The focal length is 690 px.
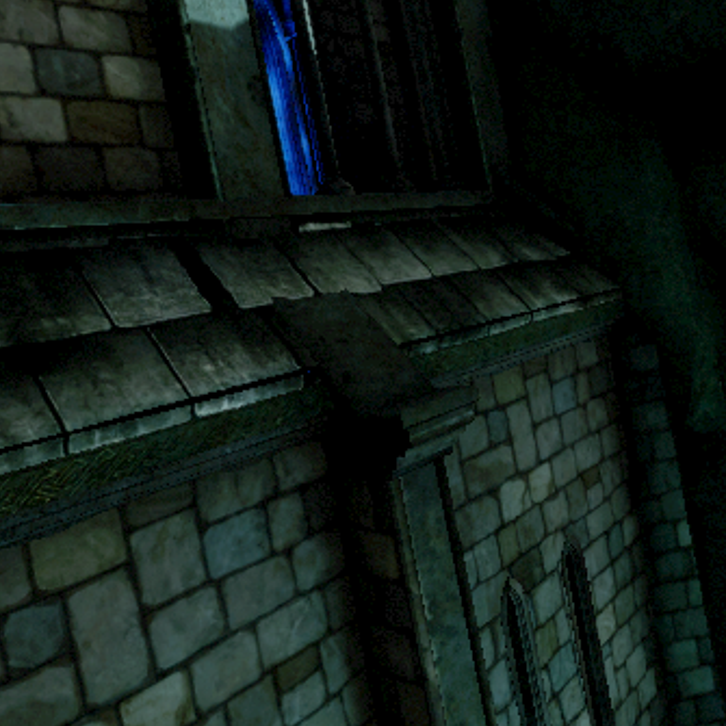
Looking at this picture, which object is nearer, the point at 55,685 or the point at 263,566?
the point at 55,685

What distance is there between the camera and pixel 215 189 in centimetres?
499

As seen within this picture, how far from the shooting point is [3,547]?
11.5 ft

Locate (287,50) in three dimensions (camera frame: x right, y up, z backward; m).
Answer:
(-0.95, 4.16, -9.16)

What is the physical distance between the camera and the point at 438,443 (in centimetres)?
446

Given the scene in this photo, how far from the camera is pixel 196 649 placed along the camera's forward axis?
4.08 metres

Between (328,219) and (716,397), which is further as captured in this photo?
(716,397)

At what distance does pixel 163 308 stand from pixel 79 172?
4.31 ft

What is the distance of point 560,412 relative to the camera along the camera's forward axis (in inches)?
260

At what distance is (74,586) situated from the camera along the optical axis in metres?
3.69

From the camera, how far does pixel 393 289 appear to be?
213 inches

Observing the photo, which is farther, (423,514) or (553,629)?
(553,629)

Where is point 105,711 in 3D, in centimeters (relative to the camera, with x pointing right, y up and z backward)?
(-125, -173, -375)

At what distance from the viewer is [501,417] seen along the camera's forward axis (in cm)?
599

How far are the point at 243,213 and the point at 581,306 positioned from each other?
342cm

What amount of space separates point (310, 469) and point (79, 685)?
5.51 ft

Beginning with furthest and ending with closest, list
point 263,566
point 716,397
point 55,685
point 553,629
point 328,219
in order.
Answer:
1. point 716,397
2. point 553,629
3. point 328,219
4. point 263,566
5. point 55,685

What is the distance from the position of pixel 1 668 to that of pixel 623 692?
5.85 metres

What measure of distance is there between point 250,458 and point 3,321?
4.92ft

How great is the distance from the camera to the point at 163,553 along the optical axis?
3.99 metres

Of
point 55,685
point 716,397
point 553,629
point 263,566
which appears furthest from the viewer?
point 716,397

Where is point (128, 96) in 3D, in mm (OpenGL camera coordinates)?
(-1632, 1915, -5076)

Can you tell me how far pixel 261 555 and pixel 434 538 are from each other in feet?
3.59
